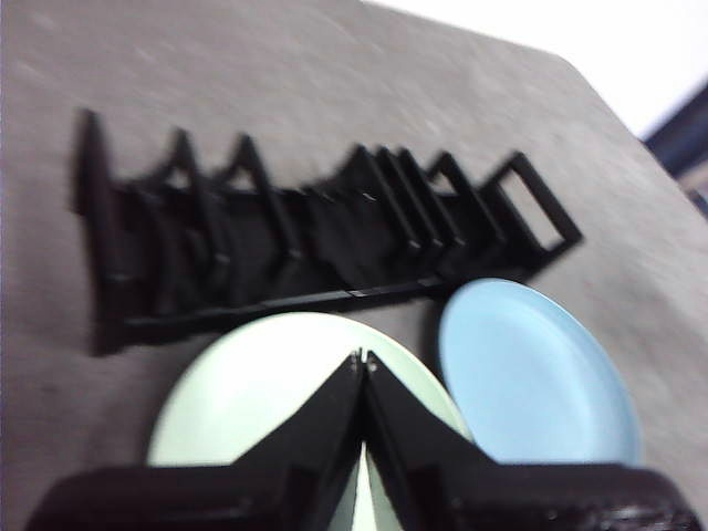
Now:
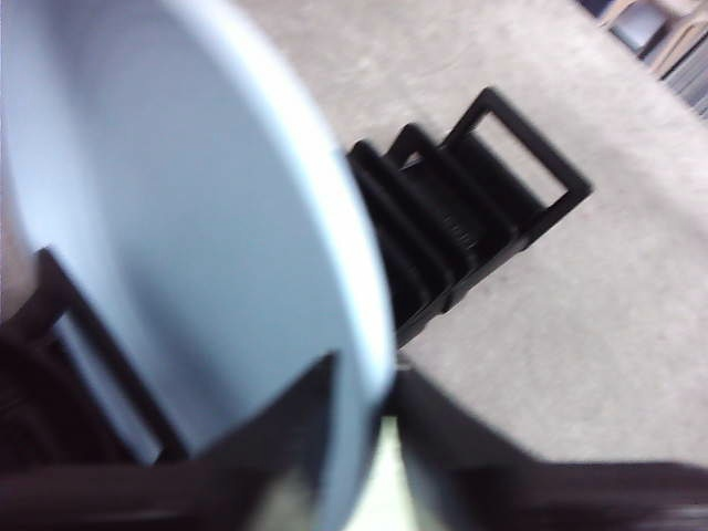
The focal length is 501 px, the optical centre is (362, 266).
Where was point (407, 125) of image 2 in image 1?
[443, 151]
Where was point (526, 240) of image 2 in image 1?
[522, 270]
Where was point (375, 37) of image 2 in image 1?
[446, 112]
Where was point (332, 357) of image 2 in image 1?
on the gripper
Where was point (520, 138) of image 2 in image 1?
[535, 192]
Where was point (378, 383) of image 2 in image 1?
moved
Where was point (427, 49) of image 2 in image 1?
[487, 132]
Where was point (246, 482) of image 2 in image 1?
on the gripper
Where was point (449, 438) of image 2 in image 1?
on the gripper
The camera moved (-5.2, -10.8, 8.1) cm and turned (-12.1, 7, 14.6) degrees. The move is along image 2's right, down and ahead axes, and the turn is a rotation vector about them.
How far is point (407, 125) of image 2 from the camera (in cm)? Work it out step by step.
Same point in image 1: (443, 151)
Lens distortion: small
Corrected for the turn = (443, 151) rotated by (12.1, -7, -14.6) degrees = (338, 24)
Shift in y = 24 - 125 = -101 px
Pixels from centre = 24 - 266 = -242 px
Depth = (focal length * move down - pixels from centre * move ahead) / shift = (501 * (-10.8) - (-242) * 8.1) / (-101) = (-5410.8 - (-1960.2)) / (-101) = -3450.6 / (-101) = 34.2 cm
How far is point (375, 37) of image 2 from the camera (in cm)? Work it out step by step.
Same point in image 1: (446, 112)
Lens distortion: small
Corrected for the turn = (446, 112) rotated by (12.1, -7, -14.6) degrees = (330, -21)
Shift in y = -21 - 37 = -58 px
Pixels from centre = -21 - 266 = -287 px
Depth = (focal length * move down - pixels from centre * move ahead) / shift = (501 * (-10.8) - (-287) * 8.1) / (-58) = (-5410.8 - (-2324.7)) / (-58) = -3086.1 / (-58) = 53.2 cm
